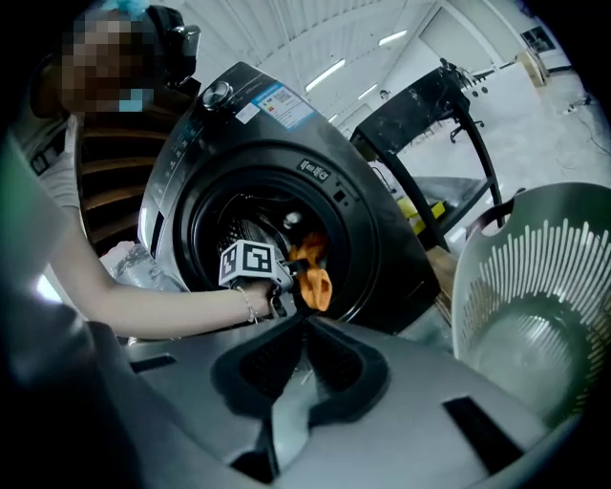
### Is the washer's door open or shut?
The washer's door is open.

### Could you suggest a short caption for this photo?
Handling laundry with a gripper

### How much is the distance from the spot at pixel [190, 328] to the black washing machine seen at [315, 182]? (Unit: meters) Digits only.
0.303

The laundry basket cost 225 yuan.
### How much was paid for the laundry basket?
The laundry basket cost 225 yuan.

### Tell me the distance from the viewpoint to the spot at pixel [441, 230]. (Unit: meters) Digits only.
0.464

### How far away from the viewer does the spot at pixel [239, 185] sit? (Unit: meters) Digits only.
0.251

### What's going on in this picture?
A person with a blurred face uses a hand-held gripper with a patterned marker cube to hold an orange item at the opening of a dark front-loading washing machine, with a slotted basket off to the right.

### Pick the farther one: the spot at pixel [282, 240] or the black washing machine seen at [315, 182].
spot at pixel [282, 240]

